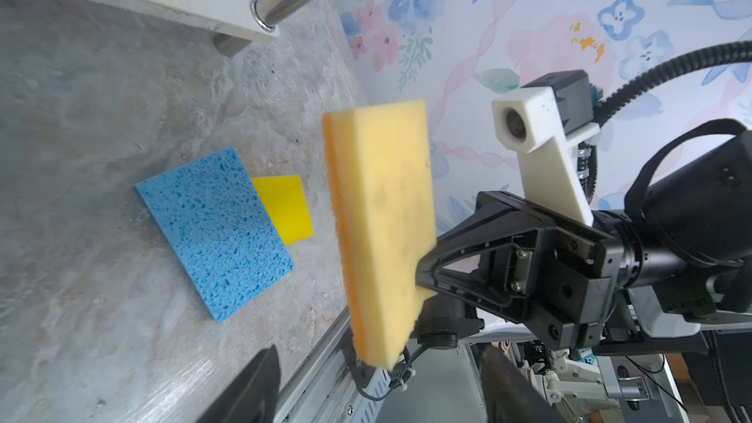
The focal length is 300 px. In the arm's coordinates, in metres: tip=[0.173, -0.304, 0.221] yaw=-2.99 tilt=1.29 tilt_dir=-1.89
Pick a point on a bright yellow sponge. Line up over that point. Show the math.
Bright yellow sponge: pixel (285, 210)
Where the gripper would land: (90, 383)
Error right in the image: about 0.102 m
Error up in the image: about 0.151 m
Image right, in the arm's axes = (cos(yaw), sin(yaw)) = (cos(-2.99), sin(-2.99)) = (-0.989, -0.151)
Image up, in the arm's axes = (-sin(yaw), cos(yaw)) = (0.151, -0.989)
Move = error right * image right + error up * image up = 0.102 * (-0.989, -0.151) + 0.151 * (0.151, -0.989) = (-0.078, -0.165) m
Target = tip + move = (0.173, -0.304) + (-0.078, -0.165) = (0.095, -0.469) m
Distance to move = sqrt((-0.078)^2 + (-0.165)^2) = 0.183 m
Lined up already (within 0.02 m)? 0.183 >= 0.02, so no
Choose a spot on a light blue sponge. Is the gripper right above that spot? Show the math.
Light blue sponge: pixel (214, 230)
Where the gripper would land: (90, 383)
Error right in the image: about 0.034 m
Error up in the image: about 0.103 m
Image right, in the arm's axes = (cos(yaw), sin(yaw)) = (cos(-2.99), sin(-2.99)) = (-0.989, -0.151)
Image up, in the arm's axes = (-sin(yaw), cos(yaw)) = (0.151, -0.989)
Move = error right * image right + error up * image up = 0.034 * (-0.989, -0.151) + 0.103 * (0.151, -0.989) = (-0.018, -0.107) m
Target = tip + move = (0.173, -0.304) + (-0.018, -0.107) = (0.155, -0.411) m
Distance to move = sqrt((-0.018)^2 + (-0.107)^2) = 0.109 m
Lined up (within 0.02 m)? 0.109 >= 0.02, so no
